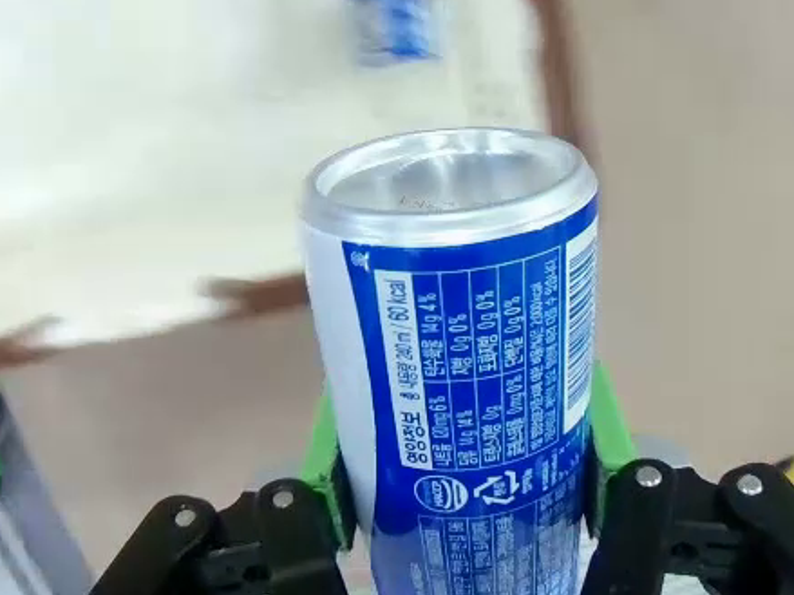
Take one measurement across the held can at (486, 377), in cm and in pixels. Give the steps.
Actual size ≈ 4.6 cm
Opposite edges: (326, 377), (590, 377)
Apparent size = 590 − 326 = 264 px
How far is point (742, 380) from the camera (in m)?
0.54
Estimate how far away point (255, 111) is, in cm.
41.4
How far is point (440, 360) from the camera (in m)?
0.10
